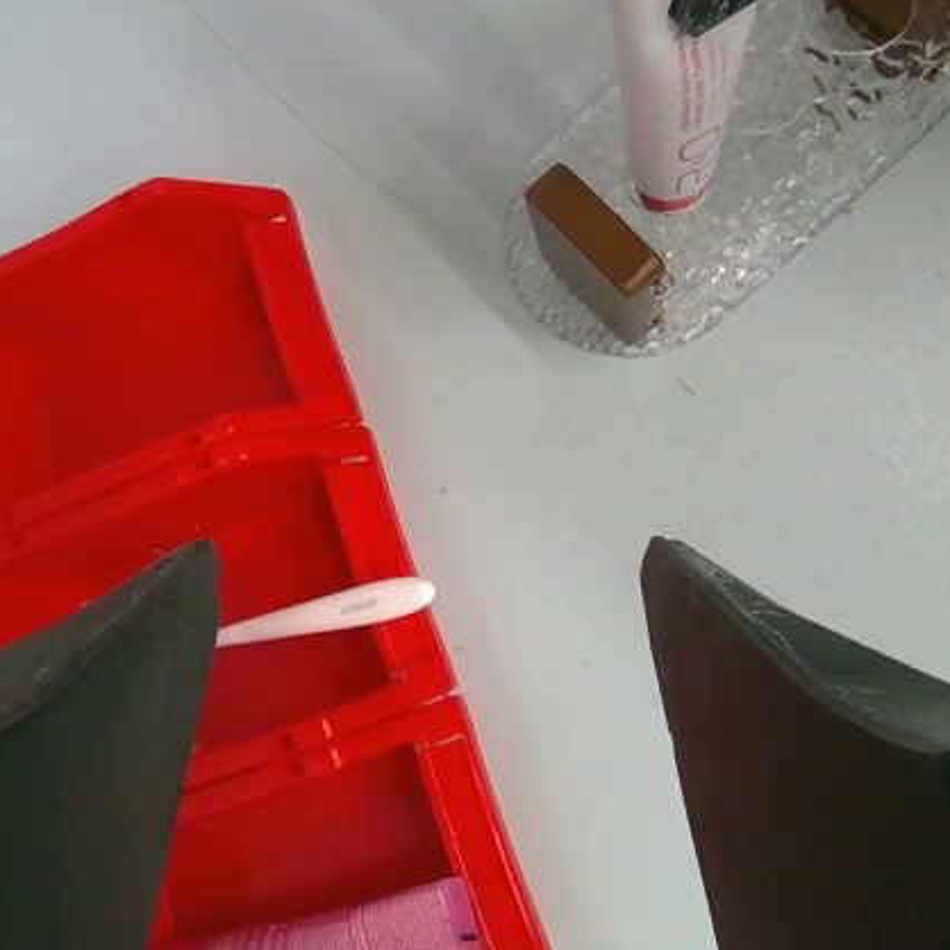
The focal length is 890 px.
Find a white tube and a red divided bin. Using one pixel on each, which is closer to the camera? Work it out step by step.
White tube: at (676, 78), depth ≈ 24.6 cm
Red divided bin: at (130, 387), depth ≈ 44.7 cm
Depths: 24.6 < 44.7
Answer: white tube
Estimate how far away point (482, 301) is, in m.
0.42
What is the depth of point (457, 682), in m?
0.39
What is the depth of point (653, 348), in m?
0.40
